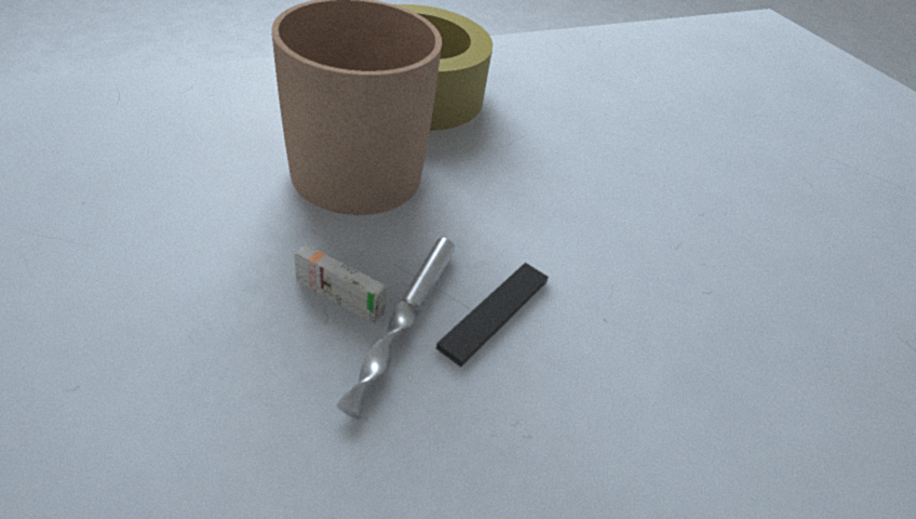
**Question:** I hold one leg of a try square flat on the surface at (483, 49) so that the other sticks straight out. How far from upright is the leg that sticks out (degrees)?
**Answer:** 0

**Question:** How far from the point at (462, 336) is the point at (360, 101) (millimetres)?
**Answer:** 133

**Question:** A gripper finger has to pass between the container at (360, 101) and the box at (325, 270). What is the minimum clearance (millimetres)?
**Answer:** 51

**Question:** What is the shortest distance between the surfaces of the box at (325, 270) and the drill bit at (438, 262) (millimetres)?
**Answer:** 6

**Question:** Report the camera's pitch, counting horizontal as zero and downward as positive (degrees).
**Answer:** 44

